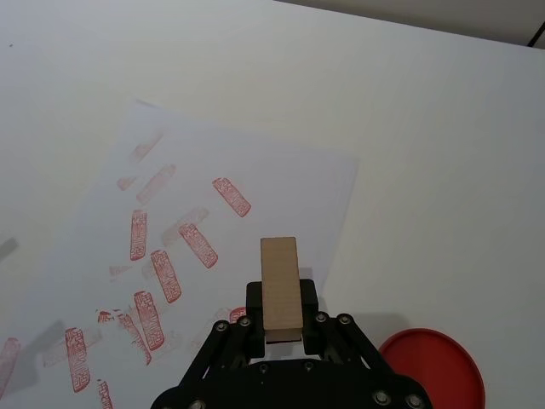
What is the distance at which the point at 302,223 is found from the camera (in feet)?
0.84

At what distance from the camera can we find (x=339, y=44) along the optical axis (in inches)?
12.57

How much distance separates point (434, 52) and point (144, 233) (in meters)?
0.30

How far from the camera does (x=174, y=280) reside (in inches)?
9.64

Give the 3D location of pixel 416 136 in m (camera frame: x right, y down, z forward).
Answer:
(0.121, -0.056, 0.276)

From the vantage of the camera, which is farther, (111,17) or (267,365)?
(111,17)

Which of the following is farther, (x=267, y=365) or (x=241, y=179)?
(x=241, y=179)

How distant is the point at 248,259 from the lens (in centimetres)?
24.8

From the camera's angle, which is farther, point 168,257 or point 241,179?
point 241,179

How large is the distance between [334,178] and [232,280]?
0.369ft

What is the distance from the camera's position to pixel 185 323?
0.23m

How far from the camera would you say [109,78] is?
32.8cm

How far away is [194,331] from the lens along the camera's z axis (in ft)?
0.75

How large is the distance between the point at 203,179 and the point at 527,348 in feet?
0.84

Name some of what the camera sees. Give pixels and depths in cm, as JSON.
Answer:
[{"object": "stamp", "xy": [279, 291], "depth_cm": 15.2}]

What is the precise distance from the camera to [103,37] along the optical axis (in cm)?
35.3

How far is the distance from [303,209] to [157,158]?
0.437 feet

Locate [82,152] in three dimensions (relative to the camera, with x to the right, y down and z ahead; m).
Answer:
(-0.168, -0.046, 0.297)
